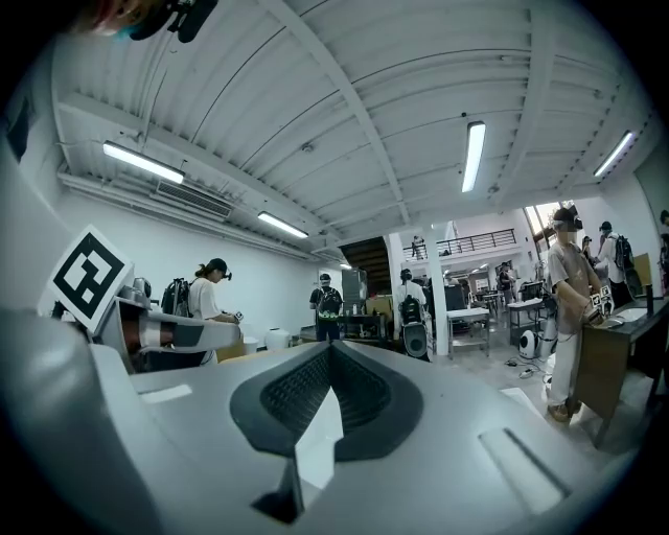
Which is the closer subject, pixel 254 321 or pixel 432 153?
pixel 432 153

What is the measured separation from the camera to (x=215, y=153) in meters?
1.411

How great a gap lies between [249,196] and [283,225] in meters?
0.764

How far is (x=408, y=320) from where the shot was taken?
2015 millimetres

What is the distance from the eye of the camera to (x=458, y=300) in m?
2.641

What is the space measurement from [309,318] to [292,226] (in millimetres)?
3037

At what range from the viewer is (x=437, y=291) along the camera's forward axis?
261.6 cm

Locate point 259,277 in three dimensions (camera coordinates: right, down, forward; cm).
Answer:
(-174.2, 28.4, 351.4)

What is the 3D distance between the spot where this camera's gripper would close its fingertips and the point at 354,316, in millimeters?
3075

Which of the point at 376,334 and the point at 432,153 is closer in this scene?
the point at 432,153

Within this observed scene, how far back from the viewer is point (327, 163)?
72.11 inches

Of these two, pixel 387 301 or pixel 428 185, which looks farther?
pixel 387 301

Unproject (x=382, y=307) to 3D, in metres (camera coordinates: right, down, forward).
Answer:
(1.013, 0.883, 3.136)

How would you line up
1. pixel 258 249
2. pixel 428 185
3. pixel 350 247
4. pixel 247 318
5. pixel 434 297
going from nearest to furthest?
1. pixel 428 185
2. pixel 434 297
3. pixel 247 318
4. pixel 258 249
5. pixel 350 247

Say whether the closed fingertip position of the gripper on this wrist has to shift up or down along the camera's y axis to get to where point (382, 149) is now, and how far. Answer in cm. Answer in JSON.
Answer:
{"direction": "up", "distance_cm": 133.1}

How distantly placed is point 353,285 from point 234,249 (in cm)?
285.7

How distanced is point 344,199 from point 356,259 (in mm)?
2307

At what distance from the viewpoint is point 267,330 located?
342.5 centimetres

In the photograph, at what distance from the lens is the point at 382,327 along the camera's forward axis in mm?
2827

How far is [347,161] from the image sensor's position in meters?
1.800

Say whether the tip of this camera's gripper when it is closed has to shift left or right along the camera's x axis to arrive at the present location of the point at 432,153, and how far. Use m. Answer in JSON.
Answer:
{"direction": "right", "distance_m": 1.261}

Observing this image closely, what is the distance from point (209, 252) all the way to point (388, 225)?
3.783m

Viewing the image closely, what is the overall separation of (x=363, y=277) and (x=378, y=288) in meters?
1.078

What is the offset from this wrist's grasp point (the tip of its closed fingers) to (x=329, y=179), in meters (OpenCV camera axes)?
(-0.046, -1.305, 2.005)

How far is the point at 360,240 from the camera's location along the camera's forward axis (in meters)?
3.791

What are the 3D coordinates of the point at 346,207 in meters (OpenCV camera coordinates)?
(0.244, -1.084, 2.823)

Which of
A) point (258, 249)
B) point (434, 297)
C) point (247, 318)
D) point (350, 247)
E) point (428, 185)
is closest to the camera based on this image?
point (428, 185)
